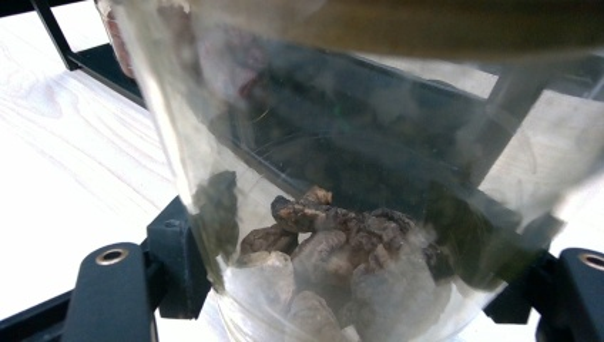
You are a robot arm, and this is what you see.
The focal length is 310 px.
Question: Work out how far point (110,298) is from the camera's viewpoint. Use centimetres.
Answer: approx. 5.2 cm

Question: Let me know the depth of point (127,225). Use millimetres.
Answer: approx. 194 mm

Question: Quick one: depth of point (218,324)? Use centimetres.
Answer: approx. 15.4 cm

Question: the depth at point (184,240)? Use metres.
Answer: approx. 0.070 m

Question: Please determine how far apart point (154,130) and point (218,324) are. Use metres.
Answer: approx. 0.176 m

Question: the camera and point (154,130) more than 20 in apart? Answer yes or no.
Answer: no

